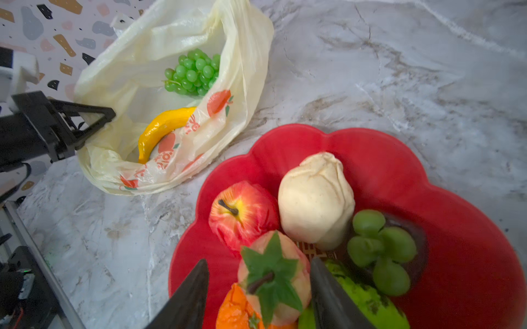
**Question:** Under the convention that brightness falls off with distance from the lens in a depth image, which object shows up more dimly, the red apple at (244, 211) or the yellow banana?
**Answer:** the yellow banana

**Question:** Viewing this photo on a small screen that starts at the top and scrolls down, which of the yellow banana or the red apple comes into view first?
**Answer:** the yellow banana

